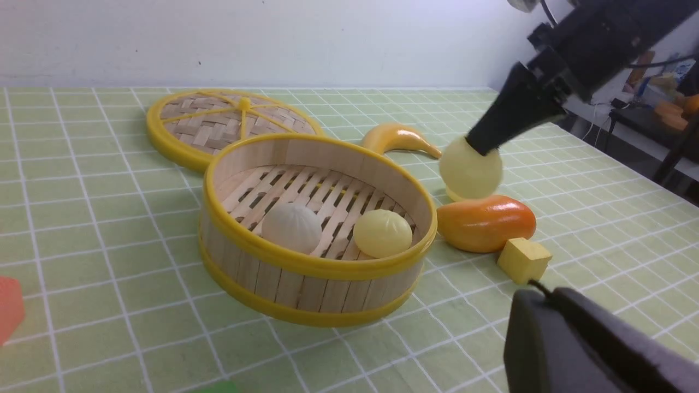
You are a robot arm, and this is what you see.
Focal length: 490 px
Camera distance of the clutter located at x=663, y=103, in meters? 1.288
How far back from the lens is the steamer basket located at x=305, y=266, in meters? 0.370
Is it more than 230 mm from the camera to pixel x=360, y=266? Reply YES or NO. YES
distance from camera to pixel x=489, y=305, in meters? 0.471
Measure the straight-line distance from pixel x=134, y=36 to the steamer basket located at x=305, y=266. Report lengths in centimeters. 46.8
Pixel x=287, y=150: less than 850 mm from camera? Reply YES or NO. YES
